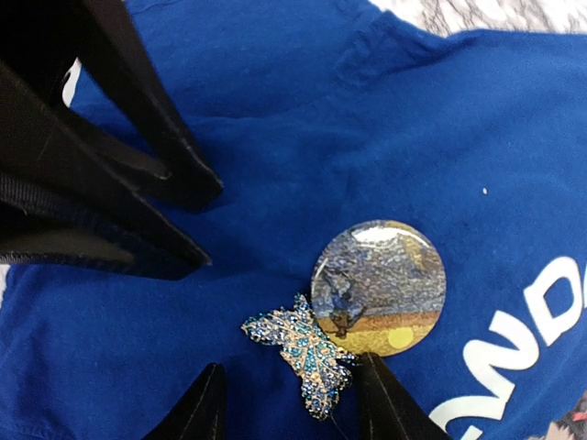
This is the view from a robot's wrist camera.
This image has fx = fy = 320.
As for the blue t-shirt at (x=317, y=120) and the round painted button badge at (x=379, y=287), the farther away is the blue t-shirt.
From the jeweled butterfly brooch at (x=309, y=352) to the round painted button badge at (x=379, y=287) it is 30 mm.
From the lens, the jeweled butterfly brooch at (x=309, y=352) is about 94 mm away.
